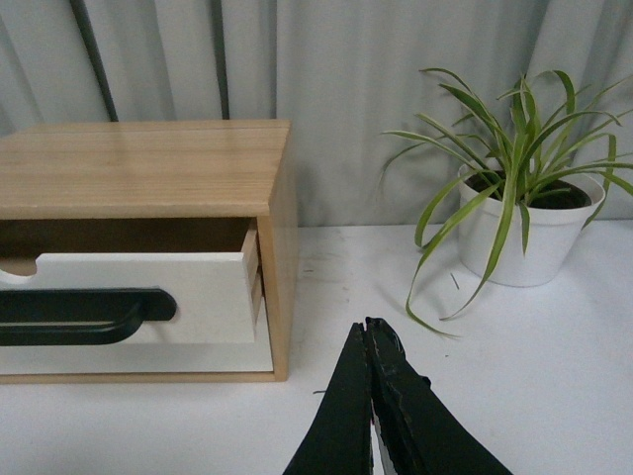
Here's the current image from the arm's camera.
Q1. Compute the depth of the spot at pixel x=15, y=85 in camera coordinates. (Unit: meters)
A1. 0.535 m from the camera.

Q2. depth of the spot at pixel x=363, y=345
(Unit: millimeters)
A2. It's about 89 mm away.

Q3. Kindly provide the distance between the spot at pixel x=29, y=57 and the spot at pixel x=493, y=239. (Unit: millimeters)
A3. 649 mm or so.

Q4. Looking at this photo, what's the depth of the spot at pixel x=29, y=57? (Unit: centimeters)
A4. I'd estimate 50.8 cm.

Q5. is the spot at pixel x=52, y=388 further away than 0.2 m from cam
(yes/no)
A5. Yes.

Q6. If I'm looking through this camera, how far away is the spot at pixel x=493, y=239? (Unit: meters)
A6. The depth is 0.513 m.

